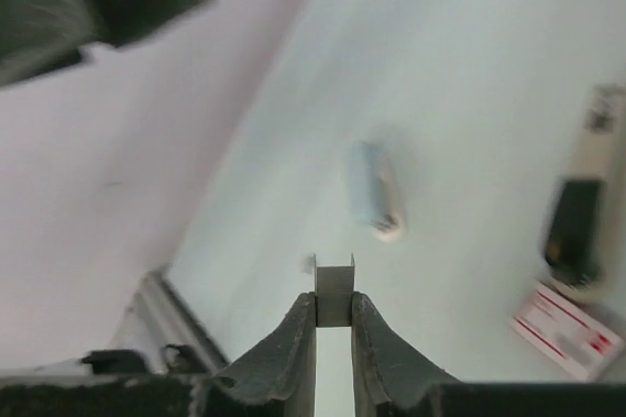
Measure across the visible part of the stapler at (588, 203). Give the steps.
Real size ≈ 16.0 cm
Edges: (572, 300), (608, 85)
Size in the image = √((608 - 572)² + (300 - 85)²) = 218 px
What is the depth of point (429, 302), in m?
0.377
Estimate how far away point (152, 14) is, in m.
0.169
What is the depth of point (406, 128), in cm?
46.7
